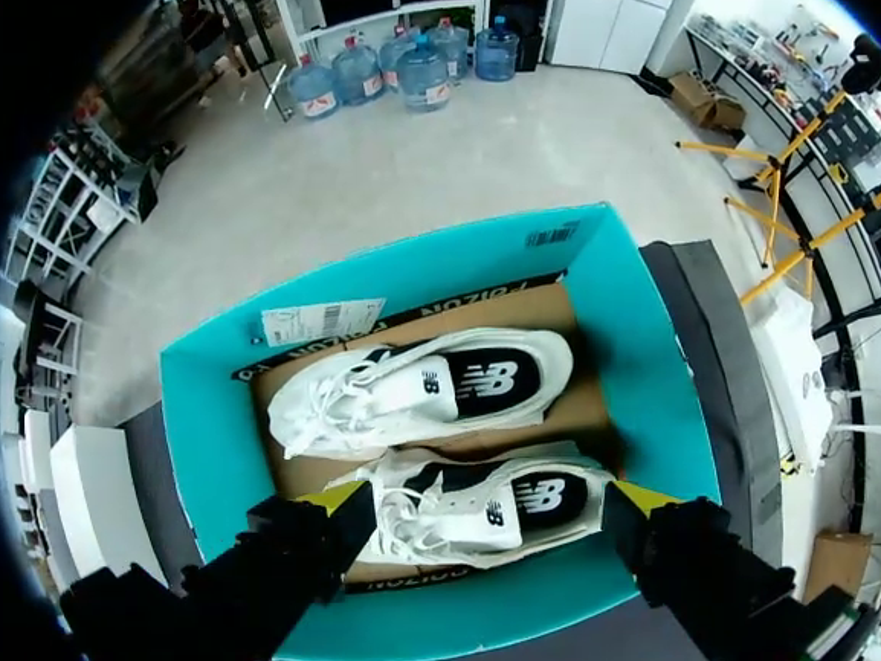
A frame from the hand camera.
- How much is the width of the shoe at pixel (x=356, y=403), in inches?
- 2.9 in.
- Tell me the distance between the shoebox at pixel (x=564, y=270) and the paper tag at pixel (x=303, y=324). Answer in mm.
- 261 mm.
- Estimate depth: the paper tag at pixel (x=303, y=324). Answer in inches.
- 9.6 in.
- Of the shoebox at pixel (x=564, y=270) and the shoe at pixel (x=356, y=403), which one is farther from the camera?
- The shoebox.
